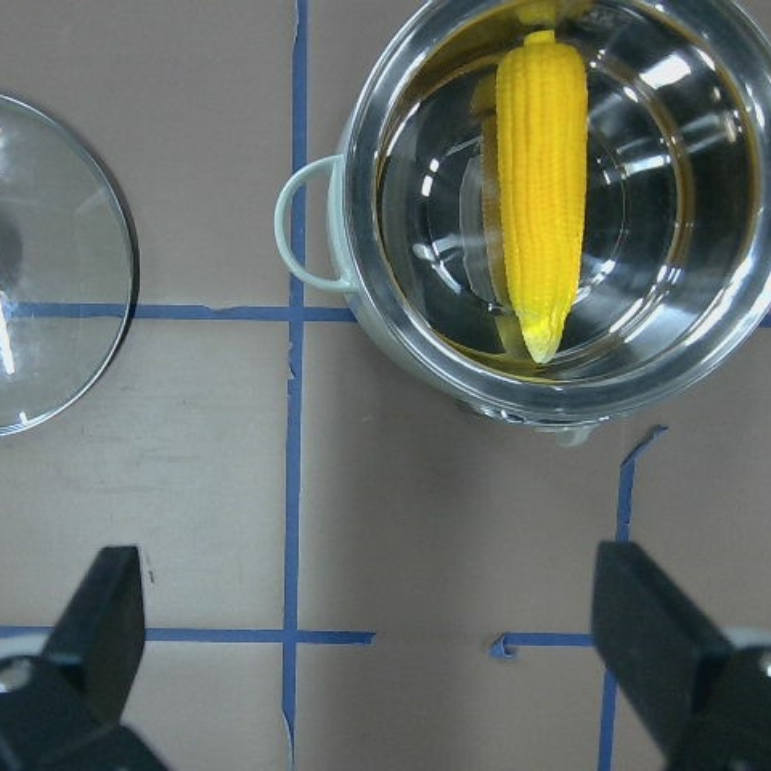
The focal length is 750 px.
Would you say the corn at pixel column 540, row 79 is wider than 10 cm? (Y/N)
N.
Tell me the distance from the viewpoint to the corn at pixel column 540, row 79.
About 41 cm.
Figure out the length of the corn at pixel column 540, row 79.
About 19 cm.
